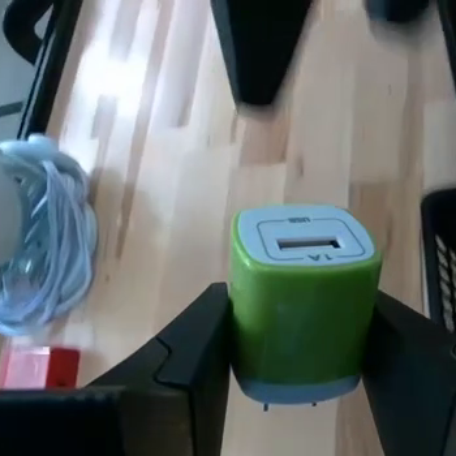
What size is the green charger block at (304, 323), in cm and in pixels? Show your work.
Real span ≈ 4.5 cm
Opposite edges: (304, 205), (304, 403)
Span in pixels = 403 - 205 = 198 px
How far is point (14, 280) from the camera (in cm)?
32.7
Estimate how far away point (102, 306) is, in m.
0.335
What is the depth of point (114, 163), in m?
0.381
